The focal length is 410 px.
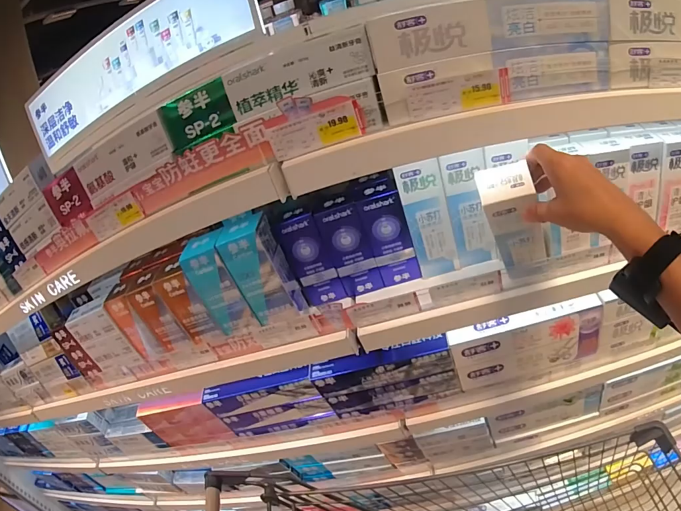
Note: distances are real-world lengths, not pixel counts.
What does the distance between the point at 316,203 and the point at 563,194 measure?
32.1cm

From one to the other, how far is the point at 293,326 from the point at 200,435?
385mm

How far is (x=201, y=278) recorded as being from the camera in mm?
520

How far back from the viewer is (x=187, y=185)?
0.435 metres

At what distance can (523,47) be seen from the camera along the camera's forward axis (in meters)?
0.327

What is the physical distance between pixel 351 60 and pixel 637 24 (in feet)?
0.962

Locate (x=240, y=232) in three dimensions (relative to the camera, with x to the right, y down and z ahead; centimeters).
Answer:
(-12.6, -2.9, 49.5)

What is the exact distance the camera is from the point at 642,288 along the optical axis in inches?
10.31

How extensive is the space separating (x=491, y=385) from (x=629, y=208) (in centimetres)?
43.8

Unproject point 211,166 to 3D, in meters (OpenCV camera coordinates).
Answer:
(-0.147, -0.096, 0.426)

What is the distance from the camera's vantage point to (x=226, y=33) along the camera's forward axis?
2.244 ft

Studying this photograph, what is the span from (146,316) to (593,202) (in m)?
0.590

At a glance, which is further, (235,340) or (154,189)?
(235,340)

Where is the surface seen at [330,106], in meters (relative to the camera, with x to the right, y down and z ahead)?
(-0.016, -0.142, 0.377)

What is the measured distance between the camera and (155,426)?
0.732m

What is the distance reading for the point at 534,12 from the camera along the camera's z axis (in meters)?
0.304

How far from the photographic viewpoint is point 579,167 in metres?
0.309

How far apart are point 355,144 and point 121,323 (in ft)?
1.500

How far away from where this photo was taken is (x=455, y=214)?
0.516 metres
